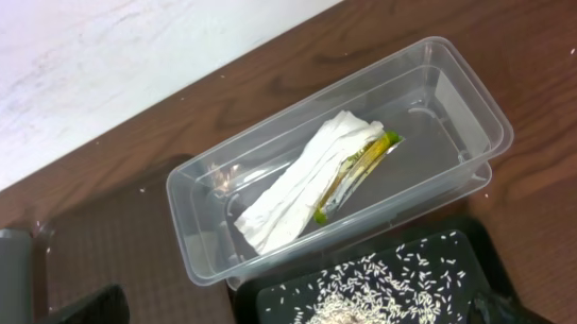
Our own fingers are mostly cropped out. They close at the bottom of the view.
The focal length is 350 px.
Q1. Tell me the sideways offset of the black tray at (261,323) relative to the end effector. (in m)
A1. left by 0.038 meters

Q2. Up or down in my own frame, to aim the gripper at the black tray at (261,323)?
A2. down

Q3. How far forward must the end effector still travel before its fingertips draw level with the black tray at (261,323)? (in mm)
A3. approximately 228 millimeters

